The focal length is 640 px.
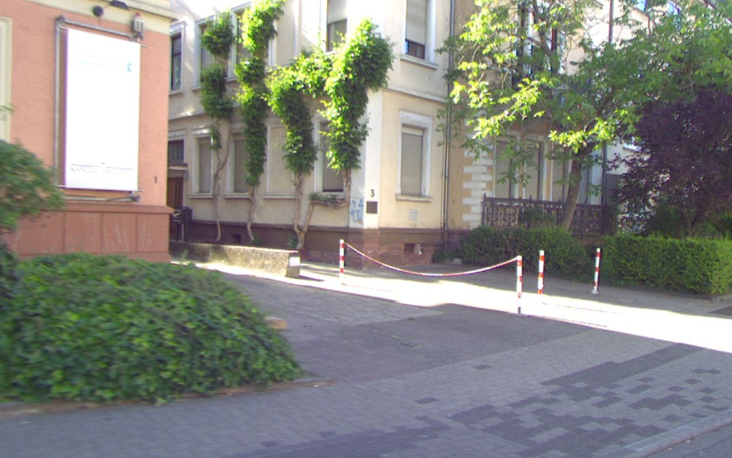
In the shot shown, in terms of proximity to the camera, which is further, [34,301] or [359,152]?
[359,152]

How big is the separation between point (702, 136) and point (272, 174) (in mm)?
11459

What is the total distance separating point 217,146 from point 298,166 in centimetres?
445

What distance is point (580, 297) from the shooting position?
12327 mm

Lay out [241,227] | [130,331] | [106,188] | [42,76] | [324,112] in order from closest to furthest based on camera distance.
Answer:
1. [130,331]
2. [42,76]
3. [106,188]
4. [324,112]
5. [241,227]

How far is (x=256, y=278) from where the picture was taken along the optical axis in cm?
1366

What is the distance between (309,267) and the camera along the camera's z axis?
52.0 ft

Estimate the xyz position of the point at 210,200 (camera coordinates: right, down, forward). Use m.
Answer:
(-5.18, -0.92, 21.59)

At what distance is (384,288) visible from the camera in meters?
12.6

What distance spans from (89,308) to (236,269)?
32.6ft

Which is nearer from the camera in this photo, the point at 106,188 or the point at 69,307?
the point at 69,307

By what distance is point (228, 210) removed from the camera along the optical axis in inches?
820

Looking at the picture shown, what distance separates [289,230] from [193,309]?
43.1 ft

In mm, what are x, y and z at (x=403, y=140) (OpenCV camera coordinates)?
(1028, -2312, 17532)

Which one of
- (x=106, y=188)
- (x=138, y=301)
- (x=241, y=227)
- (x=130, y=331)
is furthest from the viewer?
(x=241, y=227)

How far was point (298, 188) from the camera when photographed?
17.9 meters

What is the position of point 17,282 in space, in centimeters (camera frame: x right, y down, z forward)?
(-338, 50, 631)

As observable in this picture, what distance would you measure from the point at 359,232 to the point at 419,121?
361 centimetres

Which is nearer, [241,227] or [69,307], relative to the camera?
[69,307]

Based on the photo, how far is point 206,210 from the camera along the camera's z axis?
71.6 ft

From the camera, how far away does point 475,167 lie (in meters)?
17.9

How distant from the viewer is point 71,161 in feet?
36.1

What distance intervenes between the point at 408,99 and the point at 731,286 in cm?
884
